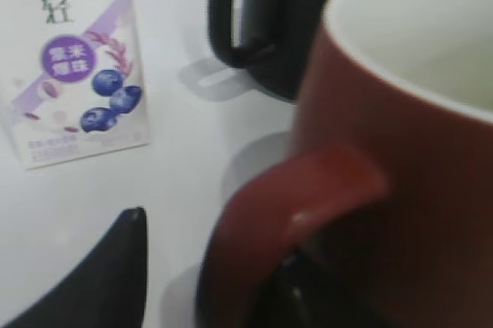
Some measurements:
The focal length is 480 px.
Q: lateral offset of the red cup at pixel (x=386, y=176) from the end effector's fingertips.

3.8 cm to the right

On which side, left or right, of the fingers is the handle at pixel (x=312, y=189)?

right

